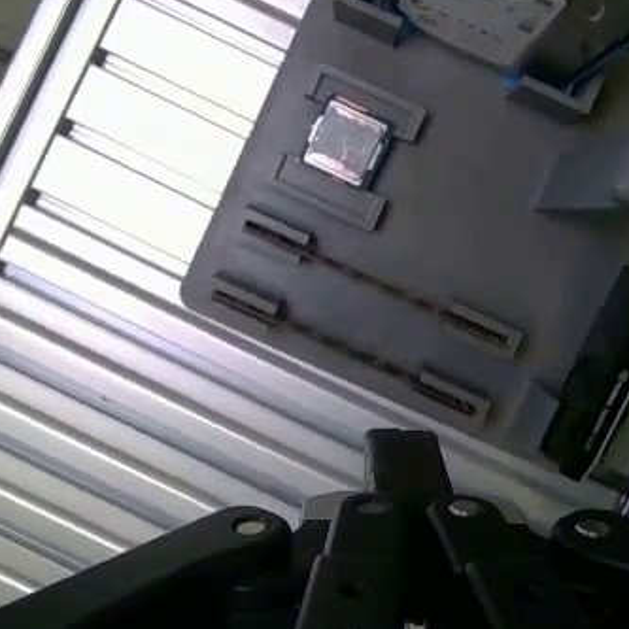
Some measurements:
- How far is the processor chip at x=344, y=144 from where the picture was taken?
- Approximately 35.6 cm.
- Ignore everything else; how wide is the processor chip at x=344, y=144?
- 3.5 cm wide.
